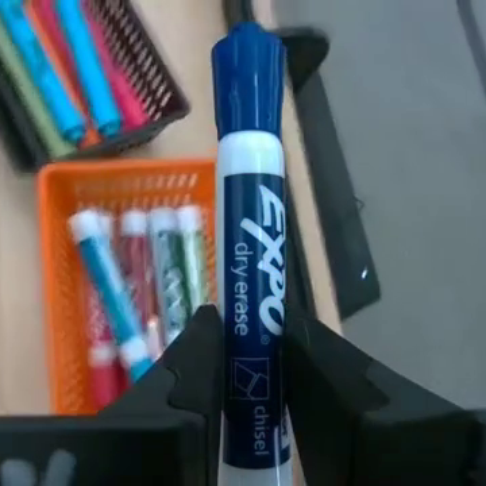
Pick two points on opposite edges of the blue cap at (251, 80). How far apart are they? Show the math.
Physical span ≈ 1.6 cm
Edges: (213, 80), (282, 80)
Apparent span = 282 - 213 = 69 px
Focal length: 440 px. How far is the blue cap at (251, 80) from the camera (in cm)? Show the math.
Distance from the camera = focal length × physical span / apparent span = 440 × 1.6 / 69 = 10.2 cm
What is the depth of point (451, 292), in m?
1.336
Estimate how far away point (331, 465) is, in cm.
6.9
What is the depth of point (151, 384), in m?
0.067
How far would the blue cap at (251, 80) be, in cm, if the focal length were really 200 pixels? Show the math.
Distance from the camera = focal length × physical span / apparent span = 200 × 1.6 / 69 = 4.6 cm
